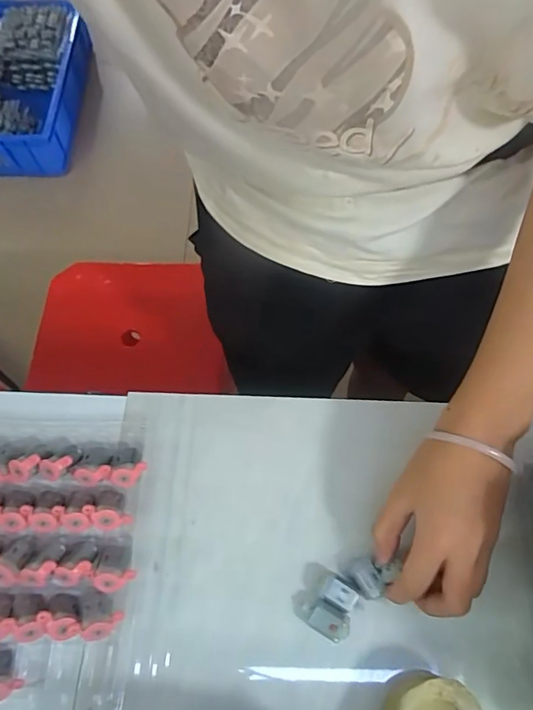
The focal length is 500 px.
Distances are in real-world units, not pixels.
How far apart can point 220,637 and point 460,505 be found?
0.189 m

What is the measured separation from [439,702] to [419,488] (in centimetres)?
13.4

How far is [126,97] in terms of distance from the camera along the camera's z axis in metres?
1.922

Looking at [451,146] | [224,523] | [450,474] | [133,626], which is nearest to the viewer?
[451,146]

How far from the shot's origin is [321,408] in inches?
16.42

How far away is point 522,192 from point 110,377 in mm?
633

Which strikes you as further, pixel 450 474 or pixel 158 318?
pixel 158 318

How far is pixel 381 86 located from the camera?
0.688ft

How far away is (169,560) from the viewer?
363mm

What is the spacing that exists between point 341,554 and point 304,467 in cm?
7.2

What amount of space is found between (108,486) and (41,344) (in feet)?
1.659

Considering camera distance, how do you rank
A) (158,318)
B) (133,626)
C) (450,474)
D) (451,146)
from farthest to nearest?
(158,318) → (133,626) → (450,474) → (451,146)

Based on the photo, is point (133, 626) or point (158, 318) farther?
point (158, 318)

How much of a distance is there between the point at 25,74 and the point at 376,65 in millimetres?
2051

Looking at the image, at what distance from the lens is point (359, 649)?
0.325m

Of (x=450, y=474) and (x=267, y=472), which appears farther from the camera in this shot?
(x=267, y=472)

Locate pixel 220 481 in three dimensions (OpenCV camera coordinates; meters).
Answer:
(-0.036, 0.102, 0.392)

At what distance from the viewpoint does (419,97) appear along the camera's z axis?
22.3 cm

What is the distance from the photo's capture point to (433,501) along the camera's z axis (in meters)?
0.301

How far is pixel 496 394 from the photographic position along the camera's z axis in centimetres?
30.3

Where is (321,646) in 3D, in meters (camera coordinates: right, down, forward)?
(0.038, 0.201, 0.327)

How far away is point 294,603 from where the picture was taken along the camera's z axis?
345 millimetres

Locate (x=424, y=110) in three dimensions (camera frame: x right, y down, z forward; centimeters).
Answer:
(7.1, -10.8, 23.4)
